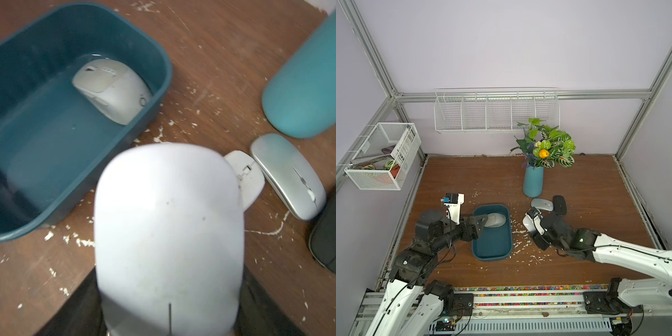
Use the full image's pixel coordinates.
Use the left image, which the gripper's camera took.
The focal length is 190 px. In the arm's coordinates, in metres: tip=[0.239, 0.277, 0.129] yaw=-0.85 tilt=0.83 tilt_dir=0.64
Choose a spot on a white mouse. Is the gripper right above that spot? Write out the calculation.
White mouse: pixel (167, 232)
Where the gripper would land: (167, 271)
Offset right in the image ≈ -0.004 m
Offset up in the image ≈ 0.017 m
Image right, in the arm's axes = (cos(yaw), sin(yaw)) = (cos(-0.85), sin(-0.85)) = (0.660, -0.751)
Image up, in the arm's axes = (-sin(yaw), cos(yaw)) = (0.751, 0.660)
Move = offset right × image right + offset up × image up = -0.004 × (0.660, -0.751) + 0.017 × (0.751, 0.660) = (0.010, 0.014) m
Target = tip + move = (0.239, 0.277) + (0.010, 0.014) = (0.249, 0.291) m
Distance to move = √(0.010² + 0.014²) = 0.017 m
Lined up (within 0.02 m)? 0.017 < 0.02, so yes
